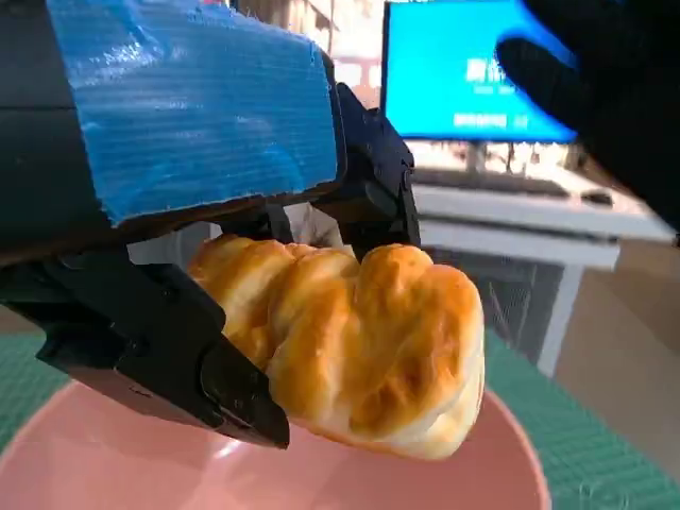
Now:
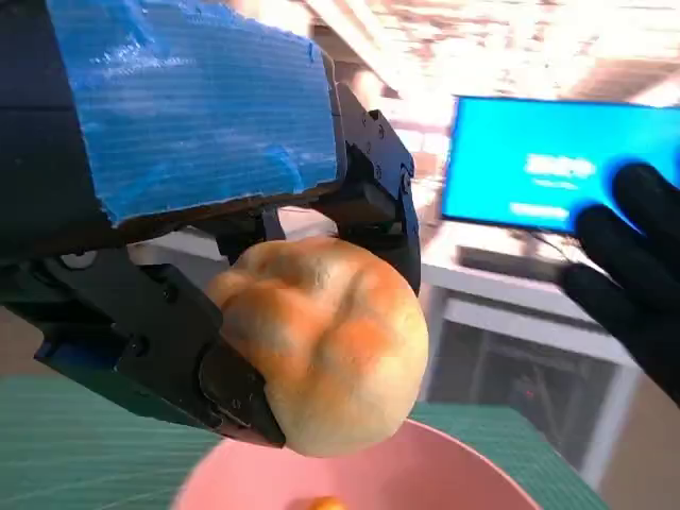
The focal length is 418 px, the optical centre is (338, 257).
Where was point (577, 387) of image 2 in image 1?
[530, 294]
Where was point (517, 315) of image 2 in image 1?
[468, 227]
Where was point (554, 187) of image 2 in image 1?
[493, 93]
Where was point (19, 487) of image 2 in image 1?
out of view
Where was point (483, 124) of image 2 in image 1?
[419, 31]
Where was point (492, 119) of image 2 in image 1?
[427, 24]
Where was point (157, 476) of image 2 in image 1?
hidden
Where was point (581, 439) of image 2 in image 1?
[536, 341]
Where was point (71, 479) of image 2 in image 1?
out of view
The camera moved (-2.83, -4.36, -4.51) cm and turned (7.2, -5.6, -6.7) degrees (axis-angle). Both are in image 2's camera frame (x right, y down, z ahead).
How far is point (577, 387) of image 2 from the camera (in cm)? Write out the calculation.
Match in image 1: (530, 294)
Lens distortion: small
Corrected for the turn = (530, 294) rotated by (-7.2, 5.6, 6.7) degrees = (578, 378)
Shift in y = 378 − 387 = -9 px, too small to triangulate
Depth ≈ 120.4 cm
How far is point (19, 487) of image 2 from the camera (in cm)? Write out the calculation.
Match in image 1: out of view, so can't triangulate
Depth ≈ 30.2 cm
